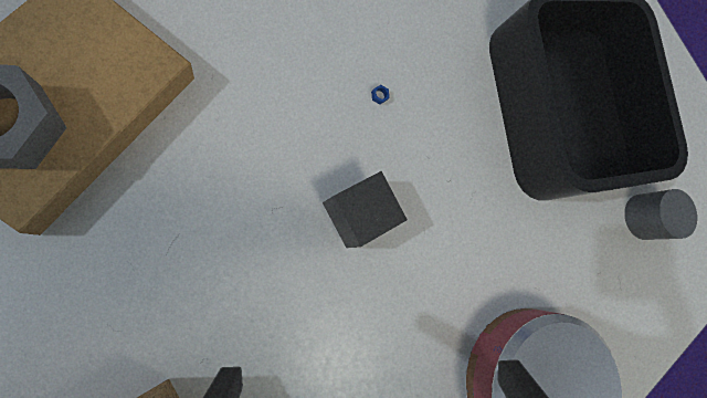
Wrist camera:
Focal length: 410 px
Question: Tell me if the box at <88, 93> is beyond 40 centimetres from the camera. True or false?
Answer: False.

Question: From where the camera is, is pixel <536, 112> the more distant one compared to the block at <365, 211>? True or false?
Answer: True.

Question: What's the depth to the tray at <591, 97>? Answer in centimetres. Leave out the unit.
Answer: 29.5

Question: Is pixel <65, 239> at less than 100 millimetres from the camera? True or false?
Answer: False.

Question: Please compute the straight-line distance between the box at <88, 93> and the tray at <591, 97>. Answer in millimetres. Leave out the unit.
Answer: 314

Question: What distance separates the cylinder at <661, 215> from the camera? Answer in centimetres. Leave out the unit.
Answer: 26.8

